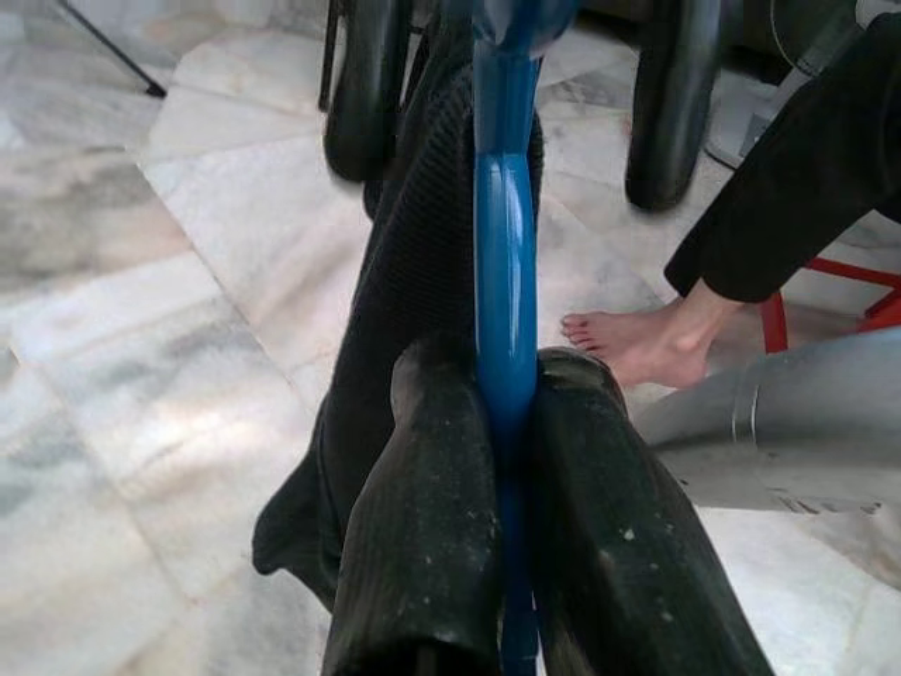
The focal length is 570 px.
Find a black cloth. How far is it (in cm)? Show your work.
Location: (824, 165)
Endpoints: (766, 130), (855, 220)
Size in the image = sqrt((855 - 766)^2 + (220 - 130)^2) = 127 px
Actual size: about 14.6 cm
Depth = focal length * actual size / size in the image = 570 * 14.6 / 127 = 65.5 cm
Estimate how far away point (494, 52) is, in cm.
7.0
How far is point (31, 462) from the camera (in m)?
0.780
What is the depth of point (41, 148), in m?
1.048
